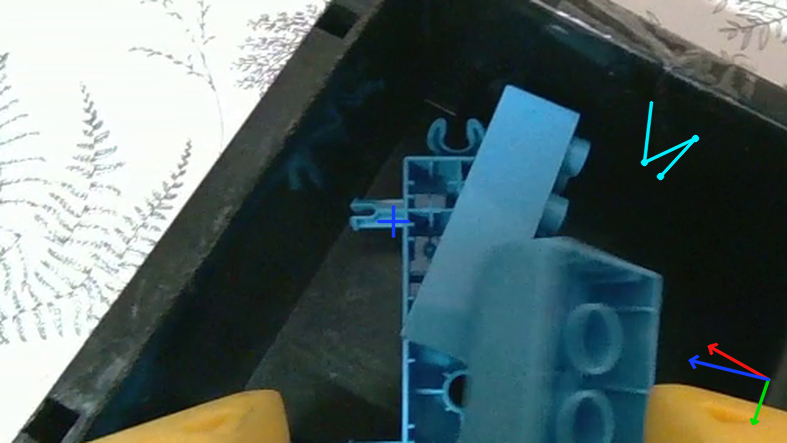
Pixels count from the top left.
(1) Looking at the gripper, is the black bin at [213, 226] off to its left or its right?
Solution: left
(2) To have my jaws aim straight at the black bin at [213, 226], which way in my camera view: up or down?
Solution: up
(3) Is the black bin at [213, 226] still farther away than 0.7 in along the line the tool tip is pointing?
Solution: yes
